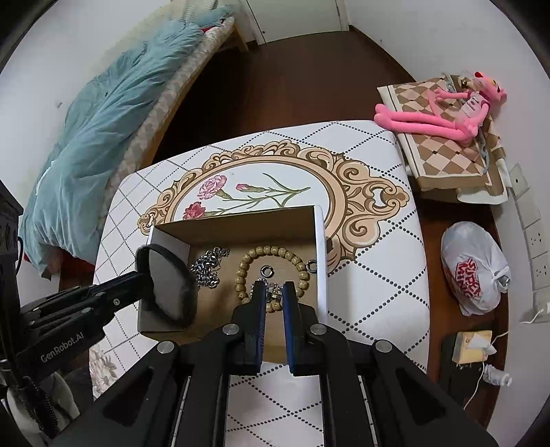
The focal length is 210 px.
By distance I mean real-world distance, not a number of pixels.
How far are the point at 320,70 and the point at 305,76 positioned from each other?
0.422 ft

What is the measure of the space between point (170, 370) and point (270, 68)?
1.702 meters

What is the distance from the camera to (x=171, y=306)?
16.6 cm

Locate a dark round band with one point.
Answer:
(146, 253)

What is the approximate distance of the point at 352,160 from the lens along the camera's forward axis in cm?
24.4

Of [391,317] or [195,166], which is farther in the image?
[195,166]

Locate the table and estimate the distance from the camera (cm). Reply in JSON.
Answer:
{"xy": [378, 275], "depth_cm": 19.2}

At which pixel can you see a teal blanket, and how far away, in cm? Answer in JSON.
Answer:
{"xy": [103, 138], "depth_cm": 36.9}

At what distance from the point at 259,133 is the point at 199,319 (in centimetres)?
28.1

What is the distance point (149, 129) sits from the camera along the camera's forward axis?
0.513m

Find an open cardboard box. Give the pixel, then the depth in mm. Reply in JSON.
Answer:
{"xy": [241, 220], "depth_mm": 193}

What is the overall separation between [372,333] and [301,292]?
84 mm

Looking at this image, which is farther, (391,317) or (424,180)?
(424,180)

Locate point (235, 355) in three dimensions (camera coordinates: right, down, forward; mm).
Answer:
(-14, 43, 66)

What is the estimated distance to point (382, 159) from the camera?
23.2 cm

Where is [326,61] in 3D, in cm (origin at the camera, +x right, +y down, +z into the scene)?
(37.1, -120.7, 107.9)

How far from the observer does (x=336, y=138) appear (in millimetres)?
263

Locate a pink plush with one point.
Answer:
[440, 120]

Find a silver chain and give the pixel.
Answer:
[206, 265]

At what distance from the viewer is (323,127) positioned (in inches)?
10.89

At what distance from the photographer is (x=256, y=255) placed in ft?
0.768

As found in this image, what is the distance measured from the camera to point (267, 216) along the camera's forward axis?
0.183m
